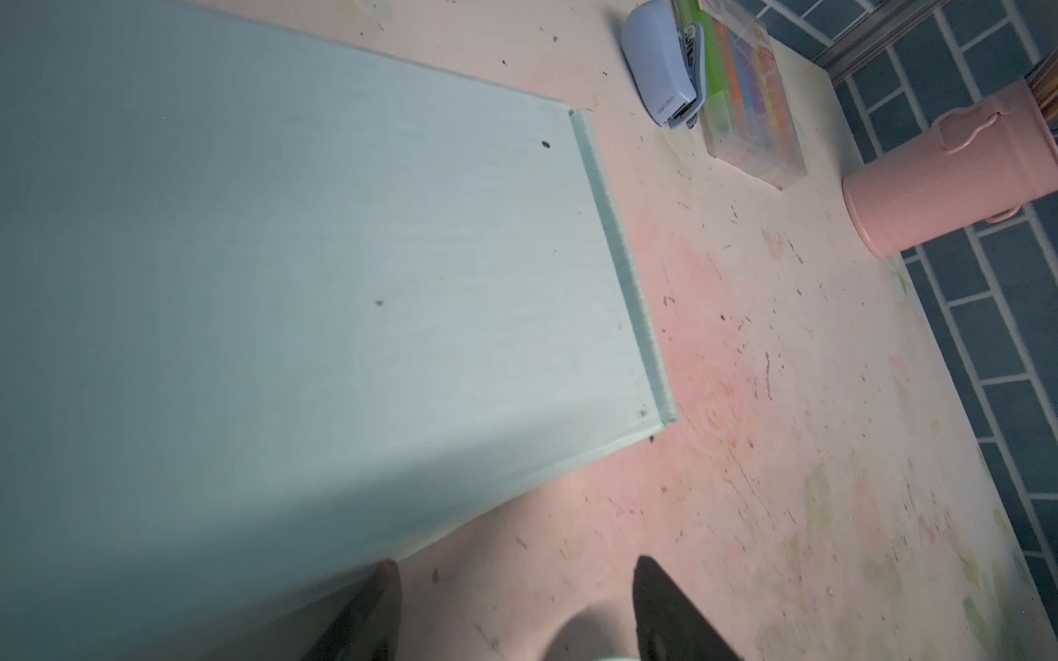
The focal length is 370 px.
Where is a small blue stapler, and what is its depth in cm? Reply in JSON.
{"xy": [663, 51], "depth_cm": 21.0}
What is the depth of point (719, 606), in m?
0.16
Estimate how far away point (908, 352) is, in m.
0.36
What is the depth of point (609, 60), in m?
0.22
